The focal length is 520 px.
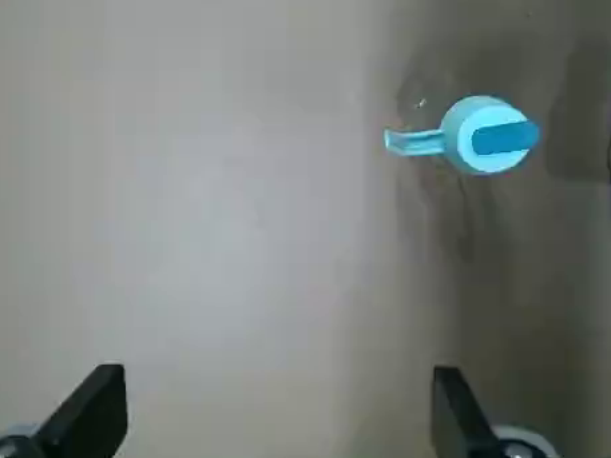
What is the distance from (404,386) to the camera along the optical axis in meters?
0.677

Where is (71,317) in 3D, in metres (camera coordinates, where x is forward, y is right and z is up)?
(0.668, -0.299, -0.112)

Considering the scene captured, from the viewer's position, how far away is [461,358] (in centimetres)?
66.4

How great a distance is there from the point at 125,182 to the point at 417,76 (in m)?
0.366

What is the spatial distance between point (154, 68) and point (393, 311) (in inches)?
16.09

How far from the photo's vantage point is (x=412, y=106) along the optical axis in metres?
0.589

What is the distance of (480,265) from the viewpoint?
24.94 inches

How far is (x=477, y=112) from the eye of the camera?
1.480 ft

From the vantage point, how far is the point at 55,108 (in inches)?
23.72

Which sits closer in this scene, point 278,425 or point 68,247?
point 68,247

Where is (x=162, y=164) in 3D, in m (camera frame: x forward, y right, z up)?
(0.615, -0.170, 0.077)

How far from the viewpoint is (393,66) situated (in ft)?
1.899

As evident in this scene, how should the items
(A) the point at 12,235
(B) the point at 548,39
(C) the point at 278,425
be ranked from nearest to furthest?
(B) the point at 548,39
(A) the point at 12,235
(C) the point at 278,425

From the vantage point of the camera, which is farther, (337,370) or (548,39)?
(337,370)

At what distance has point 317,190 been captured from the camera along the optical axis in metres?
0.617

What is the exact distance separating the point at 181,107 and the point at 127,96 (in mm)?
63

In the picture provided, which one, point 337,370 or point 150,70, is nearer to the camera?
point 150,70

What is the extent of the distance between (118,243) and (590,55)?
1.955 ft

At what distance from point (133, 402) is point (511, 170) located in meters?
0.564

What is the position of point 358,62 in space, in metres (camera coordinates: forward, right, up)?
(0.579, 0.060, 0.189)

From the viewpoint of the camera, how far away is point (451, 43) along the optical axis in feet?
1.872

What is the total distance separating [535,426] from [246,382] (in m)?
0.382

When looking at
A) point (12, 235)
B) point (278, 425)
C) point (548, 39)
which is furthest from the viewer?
point (278, 425)
